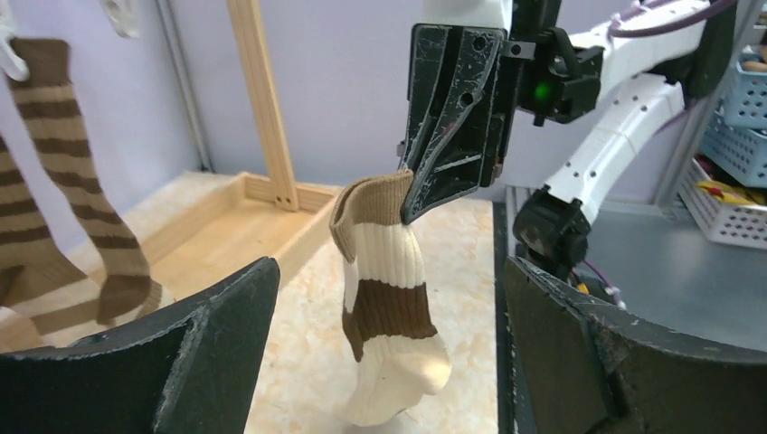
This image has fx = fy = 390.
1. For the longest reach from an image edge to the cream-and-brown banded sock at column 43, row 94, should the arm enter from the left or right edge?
right
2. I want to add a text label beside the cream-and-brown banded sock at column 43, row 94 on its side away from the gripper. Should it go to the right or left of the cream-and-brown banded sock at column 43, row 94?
left
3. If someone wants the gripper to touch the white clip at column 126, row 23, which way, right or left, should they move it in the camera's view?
left
